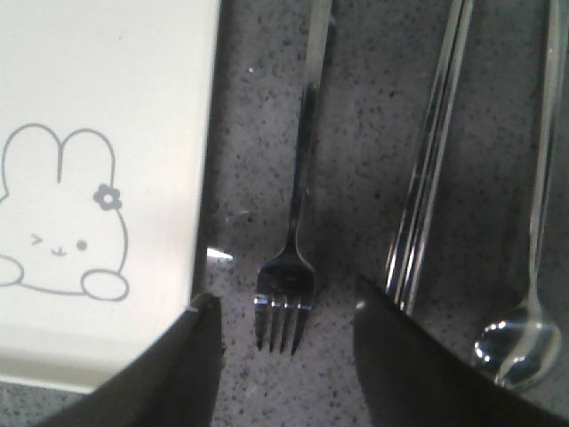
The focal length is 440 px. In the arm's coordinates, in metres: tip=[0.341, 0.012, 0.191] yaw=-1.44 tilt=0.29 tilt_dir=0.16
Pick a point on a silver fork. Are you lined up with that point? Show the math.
Silver fork: pixel (285, 280)
Spot straight below the gripper: (292, 265)
Gap right in the image ≈ -0.003 m
Gap up in the image ≈ -0.006 m
Image right, in the arm's axes = (cos(yaw), sin(yaw)) = (cos(-1.44), sin(-1.44)) = (0.130, -0.991)
Image up, in the arm's axes = (-sin(yaw), cos(yaw)) = (0.991, 0.130)
Move = gap right · image right + gap up · image up = -0.003 · (0.130, -0.991) + (-0.006) · (0.991, 0.130) = (-0.006, 0.002) m
New position = tip + move = (0.341, 0.012) + (-0.006, 0.002) = (0.335, 0.014) m
Length of the move = √((-0.006)² + 0.002²) = 0.006 m
Lined up (within 0.02 m)? 0.006 < 0.02, so yes
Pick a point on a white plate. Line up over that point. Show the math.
White plate: pixel (105, 79)
Spot straight below the gripper: (292, 265)
Gap right in the image ≈ -0.074 m
Gap up in the image ≈ 0.079 m
Image right, in the arm's axes = (cos(yaw), sin(yaw)) = (cos(-1.44), sin(-1.44)) = (0.130, -0.991)
Image up, in the arm's axes = (-sin(yaw), cos(yaw)) = (0.991, 0.130)
Move = gap right · image right + gap up · image up = -0.074 · (0.130, -0.991) + 0.079 · (0.991, 0.130) = (0.069, 0.084) m
New position = tip + move = (0.341, 0.012) + (0.069, 0.084) = (0.410, 0.096) m
Length of the move = √(0.069² + 0.084²) = 0.109 m
Lined up to begin with (within 0.02 m)? 0.109 ≥ 0.02, so no
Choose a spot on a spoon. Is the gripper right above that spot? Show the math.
Spoon: pixel (516, 349)
Spot straight below the gripper: (292, 265)
Gap right in the image ≈ 0.098 m
Gap up in the image ≈ -0.039 m
Image right, in the arm's axes = (cos(yaw), sin(yaw)) = (cos(-1.44), sin(-1.44)) = (0.130, -0.991)
Image up, in the arm's axes = (-sin(yaw), cos(yaw)) = (0.991, 0.130)
Move = gap right · image right + gap up · image up = 0.098 · (0.130, -0.991) + (-0.039) · (0.991, 0.130) = (-0.026, -0.102) m
New position = tip + move = (0.341, 0.012) + (-0.026, -0.102) = (0.315, -0.090) m
Length of the move = √((-0.026)² + (-0.102)²) = 0.105 m
Lined up (within 0.02 m)? 0.105 ≥ 0.02, so no
